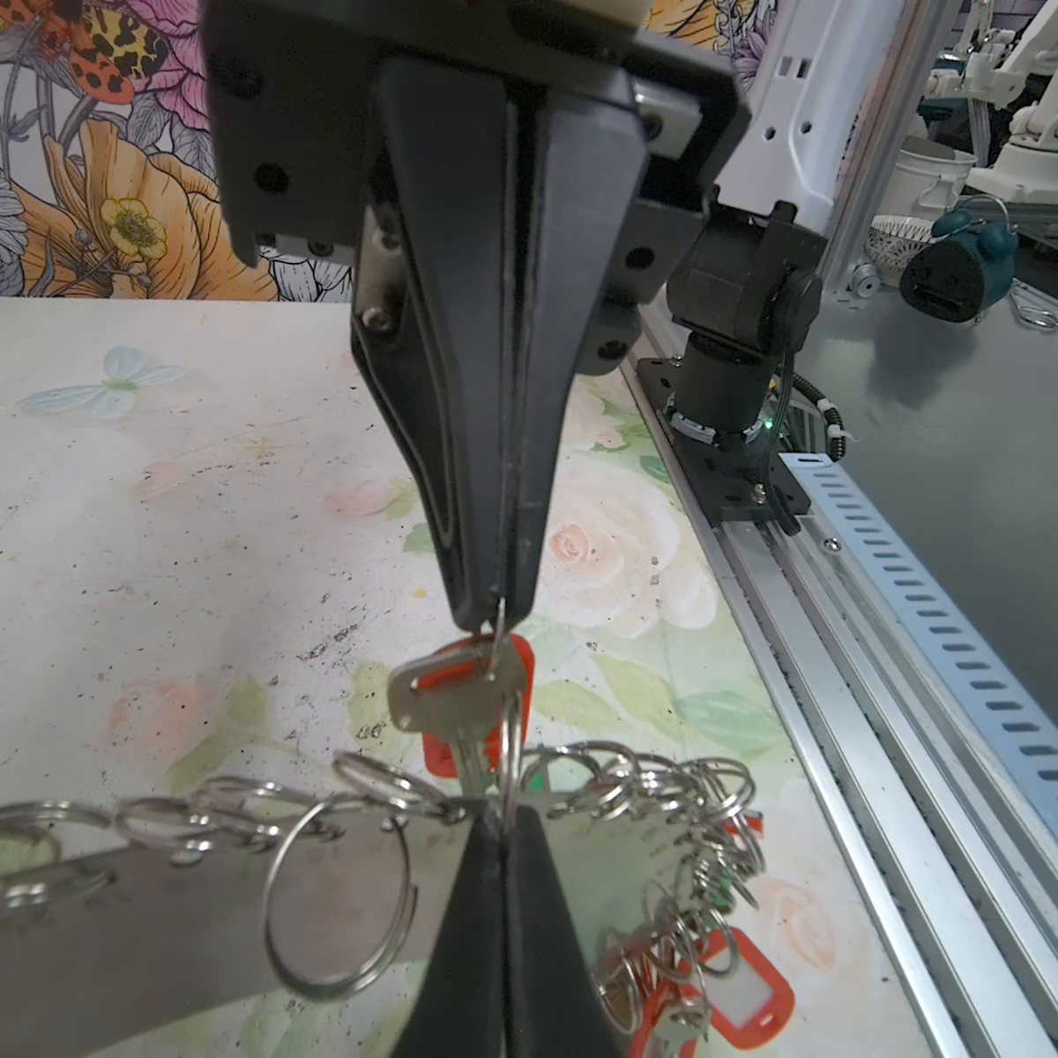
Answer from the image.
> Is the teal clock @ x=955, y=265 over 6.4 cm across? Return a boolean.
true
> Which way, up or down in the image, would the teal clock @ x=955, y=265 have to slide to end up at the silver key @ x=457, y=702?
down
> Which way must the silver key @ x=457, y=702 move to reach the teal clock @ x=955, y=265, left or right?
right
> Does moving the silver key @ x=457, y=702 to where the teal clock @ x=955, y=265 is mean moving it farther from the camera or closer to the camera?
farther
